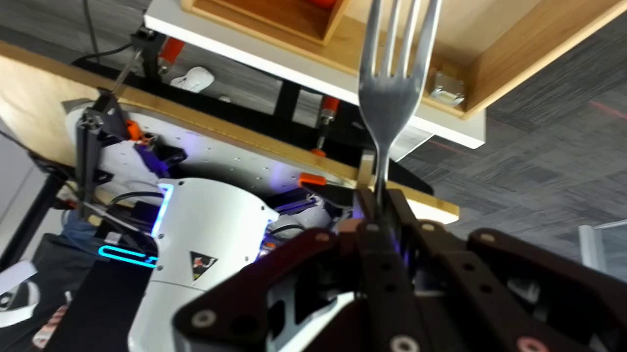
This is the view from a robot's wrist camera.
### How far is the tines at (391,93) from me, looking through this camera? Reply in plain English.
Its depth is about 15.4 centimetres.

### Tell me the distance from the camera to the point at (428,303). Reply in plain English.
I'd say 9.3 centimetres.

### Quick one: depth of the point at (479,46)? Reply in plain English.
The depth is 46.4 centimetres.

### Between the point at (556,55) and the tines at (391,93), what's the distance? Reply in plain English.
roughly 30.8 centimetres

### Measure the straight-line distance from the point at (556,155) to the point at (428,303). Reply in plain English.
About 214.8 centimetres, straight-line.

